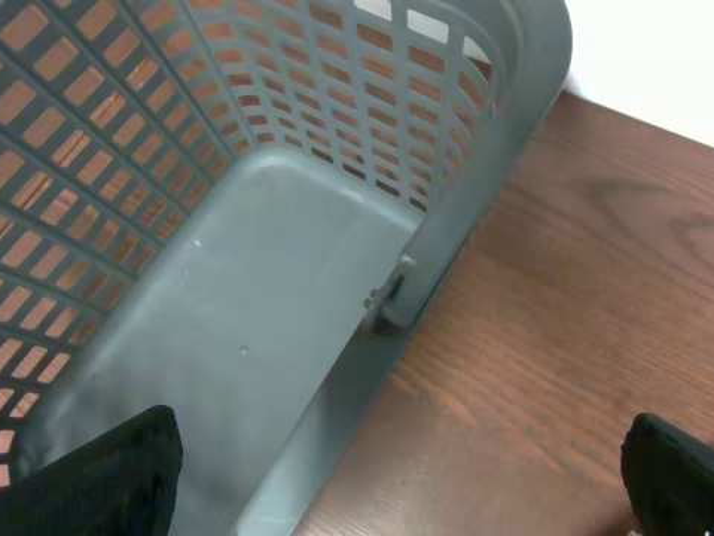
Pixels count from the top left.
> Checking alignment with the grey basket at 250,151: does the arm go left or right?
left
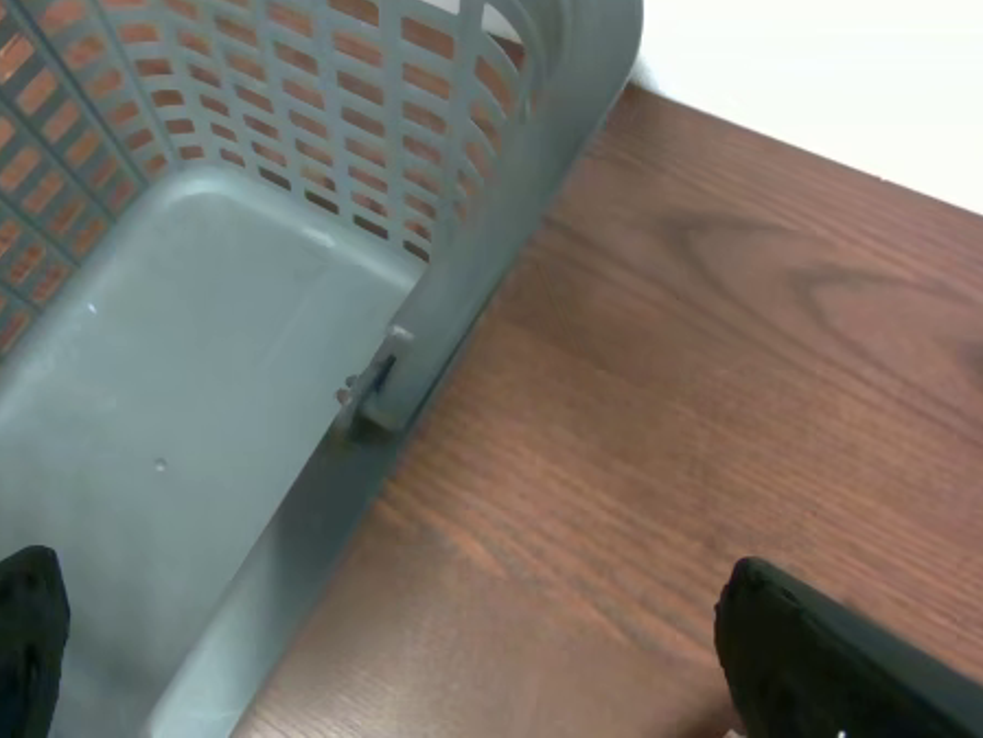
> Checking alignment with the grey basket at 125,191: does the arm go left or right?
left
